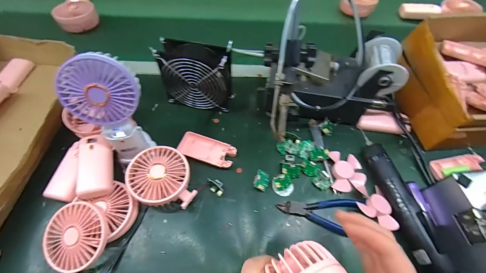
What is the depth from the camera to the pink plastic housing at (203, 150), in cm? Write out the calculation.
Opposite edges: (178, 144), (232, 163)
Real span across the line of sight ~ 10.1 cm
Span in pixels = sqrt((232 - 178)**2 + (163 - 144)**2) = 57 px
Focal length ~ 240 px
Distance = focal length * real span / span in pixels = 240 * 10.1 / 57 = 42.5 cm
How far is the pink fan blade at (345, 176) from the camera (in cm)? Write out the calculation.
Opposite edges: (329, 151), (367, 197)
Real span across the line of sight ~ 9.9 cm
Span in pixels = sqrt((367 - 329)**2 + (197 - 151)**2) = 60 px
Distance = focal length * real span / span in pixels = 240 * 9.9 / 60 = 39.6 cm
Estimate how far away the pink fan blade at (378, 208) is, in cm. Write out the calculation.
Opposite edges: (366, 196), (394, 231)
Real span across the line of sight ~ 6.8 cm
Span in pixels = sqrt((394 - 366)**2 + (231 - 196)**2) = 45 px
Distance = focal length * real span / span in pixels = 240 * 6.8 / 45 = 36.3 cm
